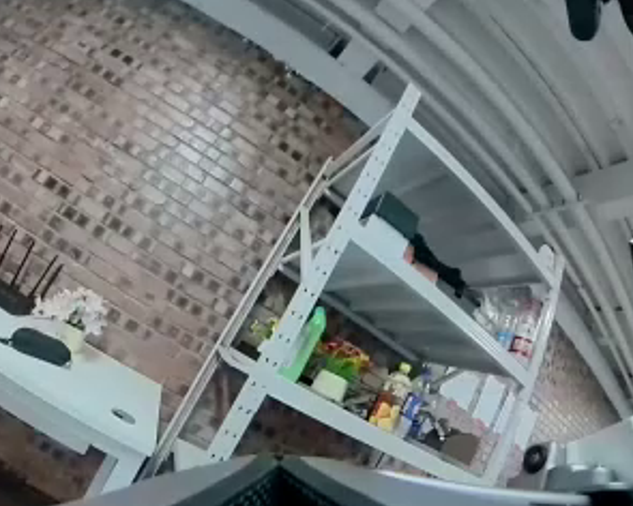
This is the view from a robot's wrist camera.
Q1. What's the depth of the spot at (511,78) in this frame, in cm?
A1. 166.5 cm

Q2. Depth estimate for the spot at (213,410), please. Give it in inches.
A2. 45.2 in

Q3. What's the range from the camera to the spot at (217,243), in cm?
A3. 127.9 cm

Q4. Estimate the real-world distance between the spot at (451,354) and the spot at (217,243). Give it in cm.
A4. 105.3 cm

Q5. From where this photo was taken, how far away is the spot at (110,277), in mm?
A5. 1073 mm

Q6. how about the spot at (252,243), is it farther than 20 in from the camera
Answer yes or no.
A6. yes

